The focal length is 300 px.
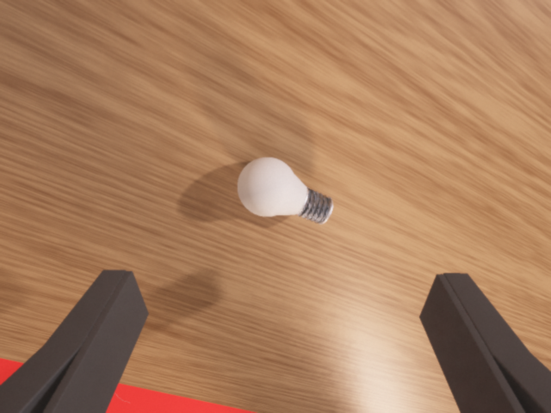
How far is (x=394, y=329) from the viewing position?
181 millimetres

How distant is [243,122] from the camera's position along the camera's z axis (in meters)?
0.112

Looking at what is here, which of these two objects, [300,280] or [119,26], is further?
[300,280]

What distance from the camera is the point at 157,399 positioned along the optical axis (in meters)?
0.213

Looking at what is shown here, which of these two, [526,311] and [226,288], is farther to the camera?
[526,311]

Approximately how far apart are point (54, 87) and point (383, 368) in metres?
0.232

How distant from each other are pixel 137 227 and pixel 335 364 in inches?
5.94

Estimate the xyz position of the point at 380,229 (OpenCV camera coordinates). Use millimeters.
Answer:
(48, 11, 141)

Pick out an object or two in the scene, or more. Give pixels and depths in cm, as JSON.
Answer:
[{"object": "bulb", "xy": [280, 192], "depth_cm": 10.4}]

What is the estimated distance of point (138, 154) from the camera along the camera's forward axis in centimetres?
11.6

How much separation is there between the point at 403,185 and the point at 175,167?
0.095 meters

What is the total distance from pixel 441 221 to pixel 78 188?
15.8cm

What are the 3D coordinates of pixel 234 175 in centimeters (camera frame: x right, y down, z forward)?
(-1.7, -1.2, 12.3)

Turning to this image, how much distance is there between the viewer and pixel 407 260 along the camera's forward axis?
152mm

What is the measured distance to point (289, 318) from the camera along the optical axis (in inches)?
6.74

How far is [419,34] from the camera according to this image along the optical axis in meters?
0.099

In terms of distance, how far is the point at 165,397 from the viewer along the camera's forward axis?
0.697ft

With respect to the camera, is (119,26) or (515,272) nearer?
(119,26)
